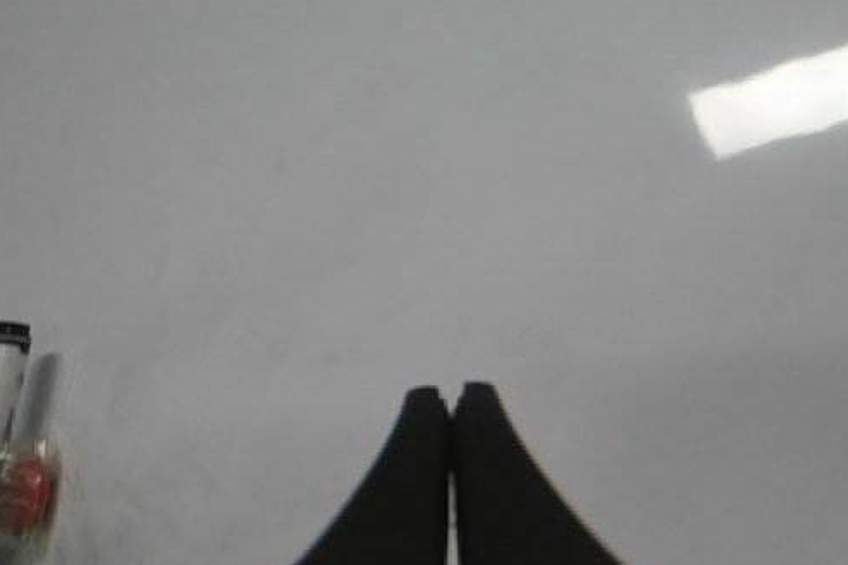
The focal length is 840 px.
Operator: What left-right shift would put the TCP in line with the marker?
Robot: left 17.9 centimetres
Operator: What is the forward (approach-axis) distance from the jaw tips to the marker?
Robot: around 20.0 centimetres
